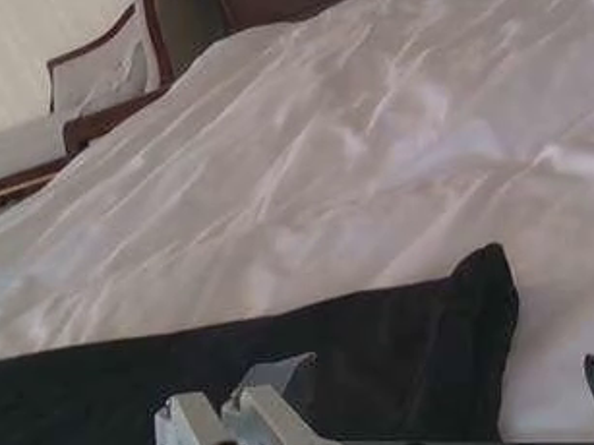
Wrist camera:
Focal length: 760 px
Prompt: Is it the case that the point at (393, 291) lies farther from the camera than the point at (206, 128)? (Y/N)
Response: N.

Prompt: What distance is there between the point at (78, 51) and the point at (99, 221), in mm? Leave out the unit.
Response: 3371

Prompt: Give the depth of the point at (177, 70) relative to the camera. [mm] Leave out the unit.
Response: 3242

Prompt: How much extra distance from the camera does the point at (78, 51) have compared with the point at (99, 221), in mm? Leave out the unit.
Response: 3138

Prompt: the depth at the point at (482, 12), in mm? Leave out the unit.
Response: 1090

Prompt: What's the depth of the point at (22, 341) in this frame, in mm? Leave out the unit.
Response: 669

